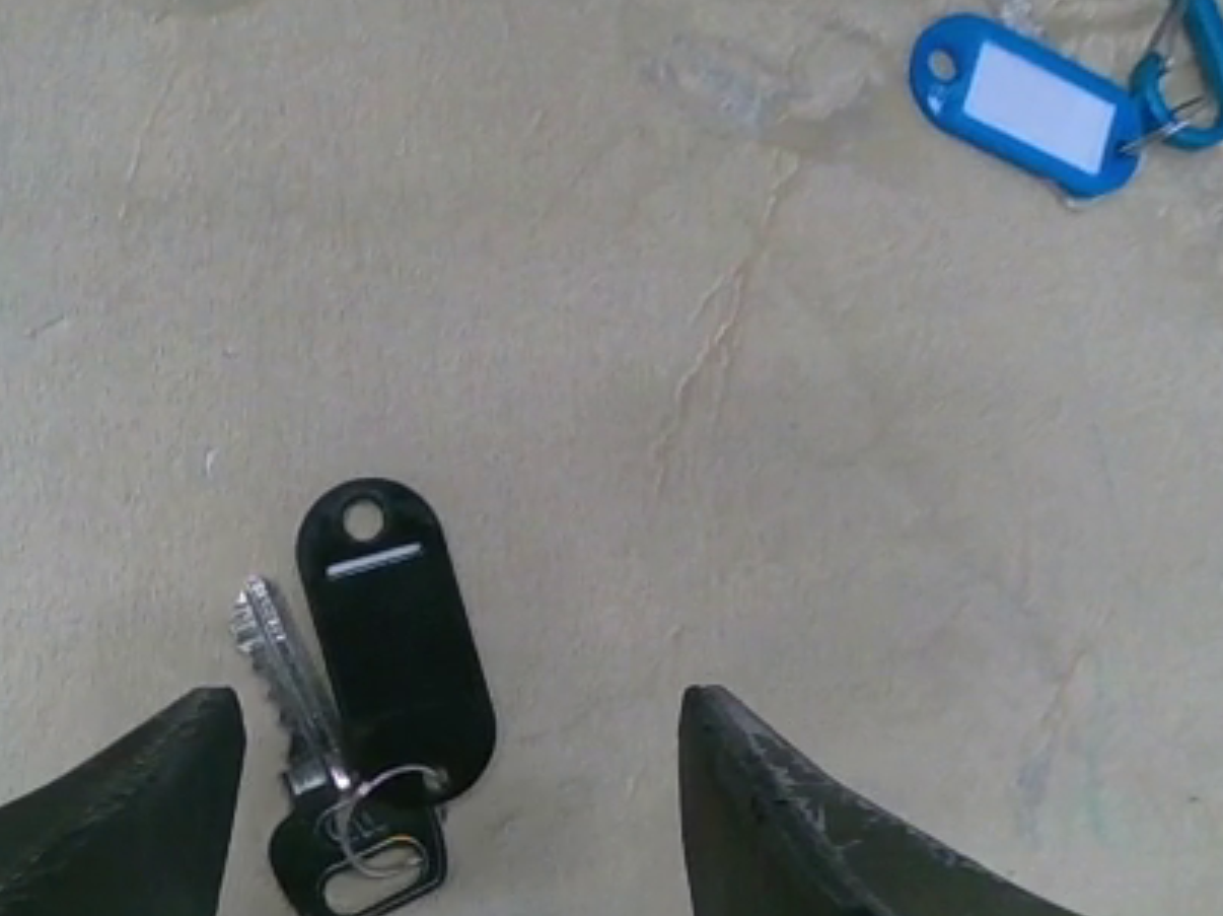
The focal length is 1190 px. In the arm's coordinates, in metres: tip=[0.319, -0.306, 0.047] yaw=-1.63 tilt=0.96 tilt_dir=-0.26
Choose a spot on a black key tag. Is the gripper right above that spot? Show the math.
Black key tag: pixel (375, 567)
Where the gripper would land: (415, 702)
Error right in the image ≈ -0.006 m
Error up in the image ≈ 0.020 m
Image right, in the arm's axes = (cos(yaw), sin(yaw)) = (cos(-1.63), sin(-1.63)) = (-0.059, -0.998)
Image up, in the arm's axes = (-sin(yaw), cos(yaw)) = (0.998, -0.059)
Move = error right * image right + error up * image up = -0.006 * (-0.059, -0.998) + 0.020 * (0.998, -0.059) = (0.020, 0.005) m
Target = tip + move = (0.319, -0.306) + (0.020, 0.005) = (0.339, -0.301) m
Length of the move = sqrt(0.020^2 + 0.005^2) = 0.021 m
Lined up (within 0.02 m)? 0.021 >= 0.02, so no
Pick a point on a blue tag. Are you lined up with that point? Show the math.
Blue tag: pixel (990, 86)
Where the gripper would land: (415, 702)
Error right in the image ≈ 0.102 m
Error up in the image ≈ 0.107 m
Image right, in the arm's axes = (cos(yaw), sin(yaw)) = (cos(-1.63), sin(-1.63)) = (-0.059, -0.998)
Image up, in the arm's axes = (-sin(yaw), cos(yaw)) = (0.998, -0.059)
Move = error right * image right + error up * image up = 0.102 * (-0.059, -0.998) + 0.107 * (0.998, -0.059) = (0.101, -0.108) m
Target = tip + move = (0.319, -0.306) + (0.101, -0.108) = (0.420, -0.414) m
Length of the move = sqrt(0.101^2 + (-0.108)^2) = 0.148 m
Lined up (within 0.02 m)? 0.148 >= 0.02, so no
